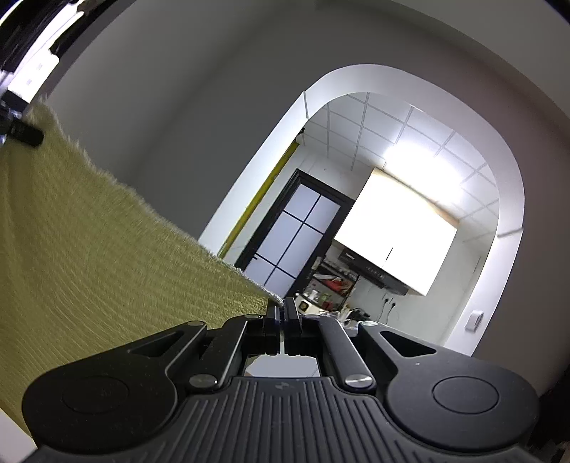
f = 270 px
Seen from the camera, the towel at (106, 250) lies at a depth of 5.2 inches.
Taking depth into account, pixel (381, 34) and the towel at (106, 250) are 60.1 inches apart.
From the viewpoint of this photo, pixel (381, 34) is 39.4 inches away.
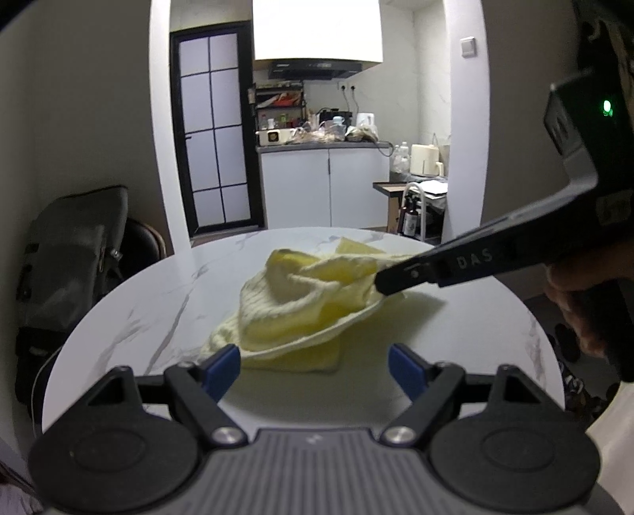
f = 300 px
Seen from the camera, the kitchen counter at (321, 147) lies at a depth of 76.4 inches.
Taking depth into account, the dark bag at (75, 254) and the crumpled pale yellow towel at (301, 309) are 25.7 inches apart.
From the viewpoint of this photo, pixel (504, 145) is 35.7 inches away.
